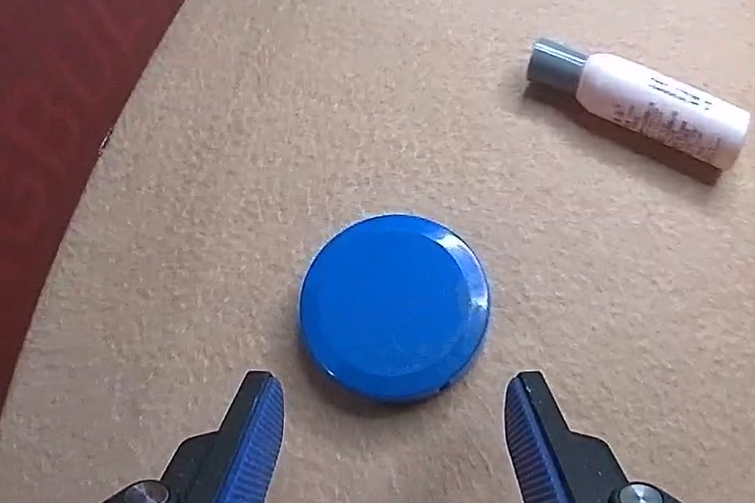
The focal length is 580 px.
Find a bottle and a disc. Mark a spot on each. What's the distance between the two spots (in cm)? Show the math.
Bottle: pixel (640, 105), depth ~ 15.9 cm
Disc: pixel (395, 308), depth ~ 14.7 cm
Offset across the image ~ 9.3 cm
Depth offset = 15.9 - 14.7 = 1.2 cm
Total distance = sqrt(offset across the image**2 + depth offset**2) = sqrt(9.3**2 + 1.2**2) = 9.4 cm
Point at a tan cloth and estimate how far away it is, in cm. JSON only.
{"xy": [704, 367], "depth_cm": 14.4}
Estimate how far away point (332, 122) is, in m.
0.19
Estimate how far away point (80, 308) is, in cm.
17.1
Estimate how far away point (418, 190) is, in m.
0.17
